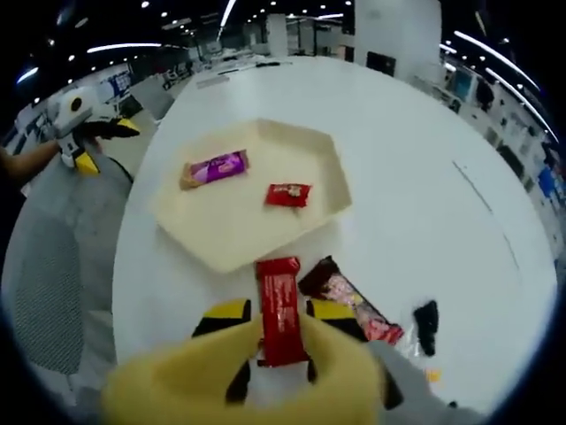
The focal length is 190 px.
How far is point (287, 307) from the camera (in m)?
0.120
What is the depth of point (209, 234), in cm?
17.4
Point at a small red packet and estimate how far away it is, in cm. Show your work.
Position in the image: (289, 194)
Edges: (268, 192), (307, 196)
Apparent size = √((307 − 268)² + (196 − 192)²) = 39 px
Real size ≈ 3.9 cm
Distance from the camera = focal length × real size ÷ apparent size = 190 × 3.9 ÷ 39 = 19.0 cm
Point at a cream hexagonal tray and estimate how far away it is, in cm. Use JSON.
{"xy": [221, 220], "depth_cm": 18.1}
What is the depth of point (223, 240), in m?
0.168
